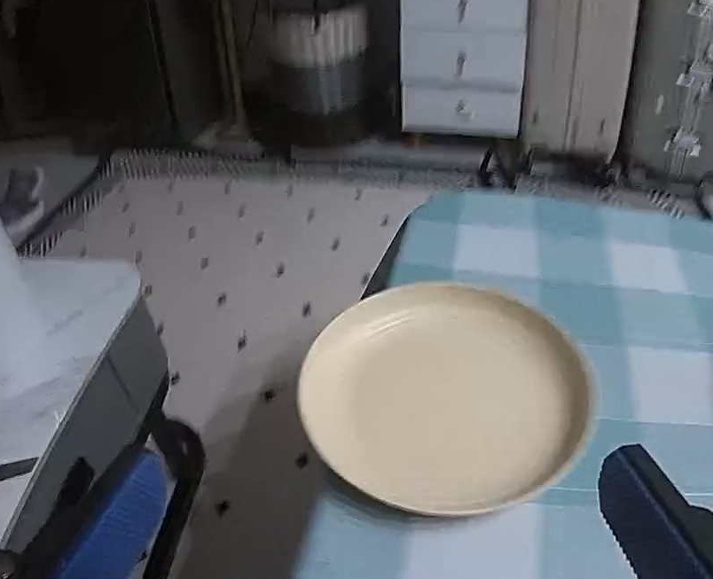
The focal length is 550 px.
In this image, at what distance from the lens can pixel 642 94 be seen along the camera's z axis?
1302 mm

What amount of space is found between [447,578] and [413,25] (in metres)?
1.409

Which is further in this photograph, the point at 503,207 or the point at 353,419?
the point at 503,207

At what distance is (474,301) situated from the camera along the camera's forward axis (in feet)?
1.381

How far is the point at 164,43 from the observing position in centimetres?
150.0

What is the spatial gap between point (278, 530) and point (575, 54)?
1.334 metres

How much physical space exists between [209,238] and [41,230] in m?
0.595

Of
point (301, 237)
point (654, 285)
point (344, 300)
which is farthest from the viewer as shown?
point (301, 237)

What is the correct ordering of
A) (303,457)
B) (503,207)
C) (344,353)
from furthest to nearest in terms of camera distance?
(303,457)
(503,207)
(344,353)

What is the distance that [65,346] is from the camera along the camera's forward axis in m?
0.563

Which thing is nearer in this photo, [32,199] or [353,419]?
[353,419]

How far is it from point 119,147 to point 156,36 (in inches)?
19.13

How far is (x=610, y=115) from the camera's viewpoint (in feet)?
4.504

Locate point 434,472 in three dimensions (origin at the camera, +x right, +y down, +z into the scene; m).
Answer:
(0.048, 0.115, 0.326)

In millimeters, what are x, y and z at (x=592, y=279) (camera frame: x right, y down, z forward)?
(215, -9, 463)

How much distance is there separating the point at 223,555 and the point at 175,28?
151.3 centimetres

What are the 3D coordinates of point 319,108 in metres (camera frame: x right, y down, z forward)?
(-0.114, -0.545, 1.574)

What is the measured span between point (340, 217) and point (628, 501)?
51.40 inches

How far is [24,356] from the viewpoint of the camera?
53.8 centimetres

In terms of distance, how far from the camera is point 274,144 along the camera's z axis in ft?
5.606

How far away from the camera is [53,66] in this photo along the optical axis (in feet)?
5.408

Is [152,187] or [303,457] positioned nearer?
[303,457]

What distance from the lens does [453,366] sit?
1.288 feet
